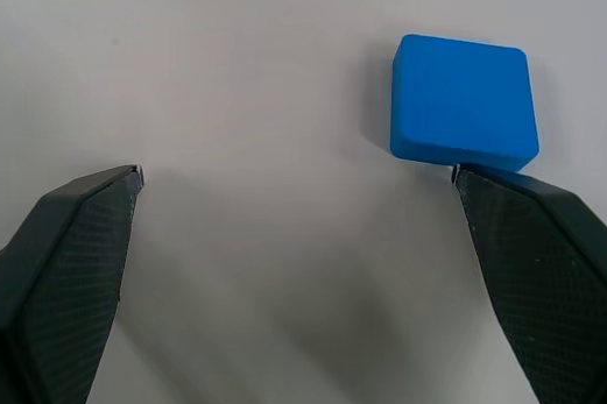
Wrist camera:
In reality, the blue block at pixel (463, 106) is 1.2 in wide.
